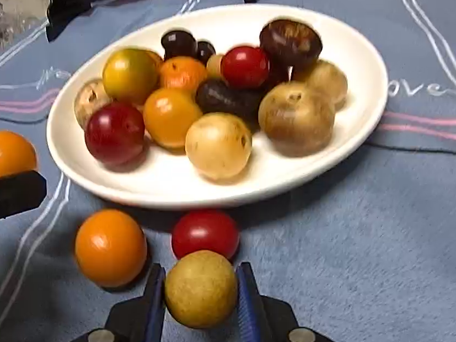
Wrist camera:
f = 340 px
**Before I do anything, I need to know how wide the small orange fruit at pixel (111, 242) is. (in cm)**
I'd put it at 3.8 centimetres.

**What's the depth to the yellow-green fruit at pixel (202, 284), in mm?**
Close to 104 millimetres.

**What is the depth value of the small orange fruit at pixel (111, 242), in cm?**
Somewhere near 15.5 centimetres.

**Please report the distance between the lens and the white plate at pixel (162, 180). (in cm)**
It's 20.9 centimetres away.

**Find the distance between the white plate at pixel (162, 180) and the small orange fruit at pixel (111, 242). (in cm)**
Best guess: 6.4 centimetres.

